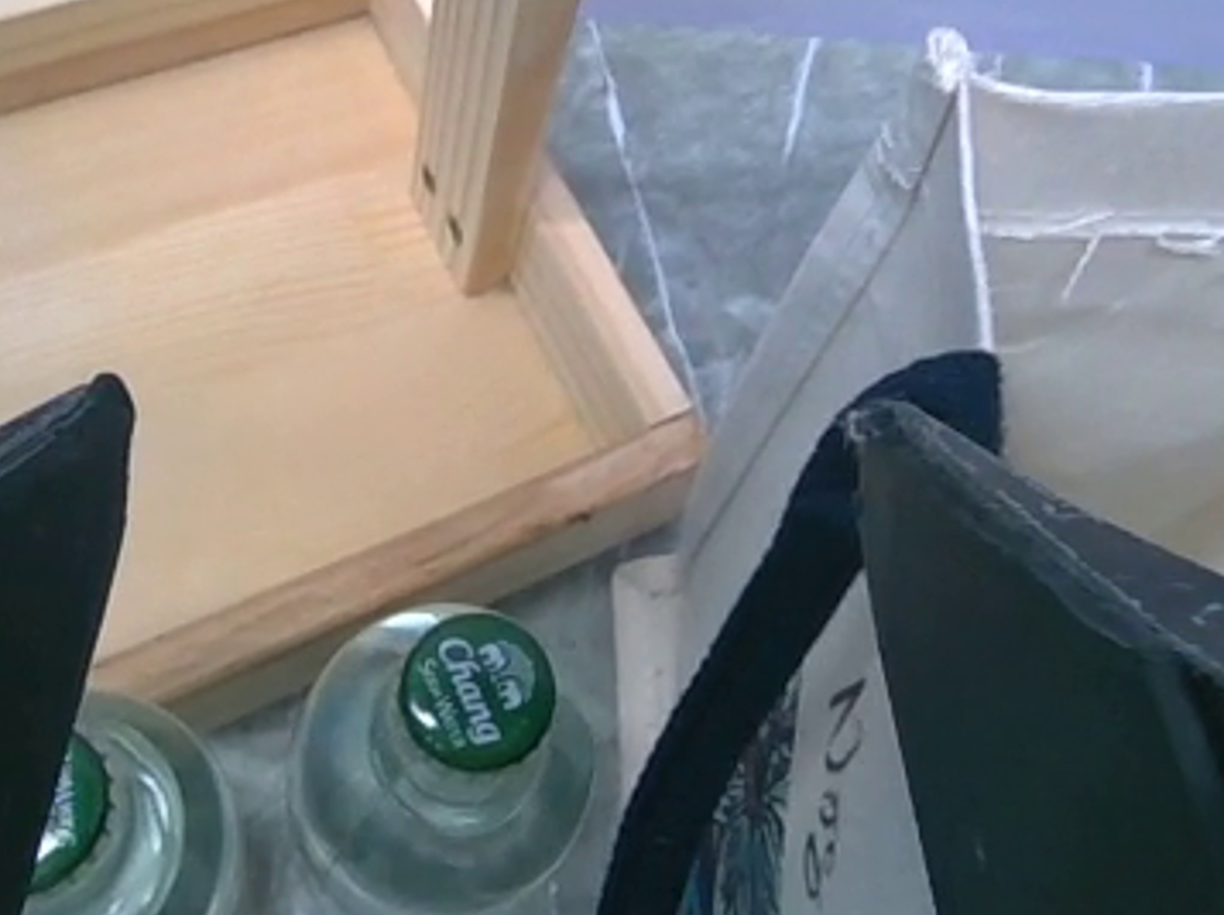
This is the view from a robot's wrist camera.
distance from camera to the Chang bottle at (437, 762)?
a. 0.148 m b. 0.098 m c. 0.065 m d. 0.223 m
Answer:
d.
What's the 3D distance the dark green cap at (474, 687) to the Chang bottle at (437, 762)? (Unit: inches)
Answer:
0.5 in
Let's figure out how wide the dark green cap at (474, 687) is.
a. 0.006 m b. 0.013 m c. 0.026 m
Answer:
c.
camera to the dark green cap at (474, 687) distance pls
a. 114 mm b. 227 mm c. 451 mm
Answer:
b.
